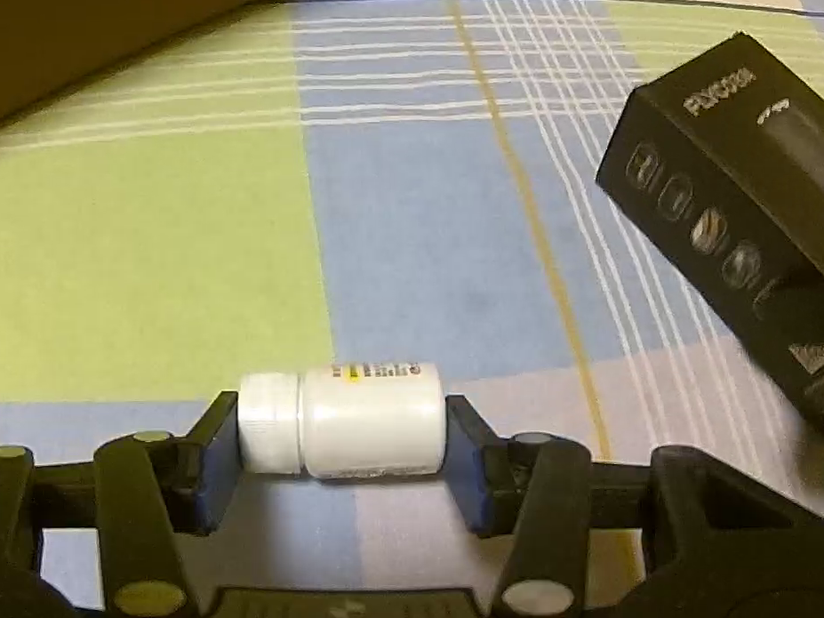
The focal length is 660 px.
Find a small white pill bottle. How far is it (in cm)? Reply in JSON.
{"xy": [353, 420], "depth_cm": 13.6}
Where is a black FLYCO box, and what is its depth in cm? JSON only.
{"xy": [778, 212], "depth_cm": 15.7}
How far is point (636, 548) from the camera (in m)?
0.144
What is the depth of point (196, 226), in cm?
20.0
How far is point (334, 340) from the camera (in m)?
0.181
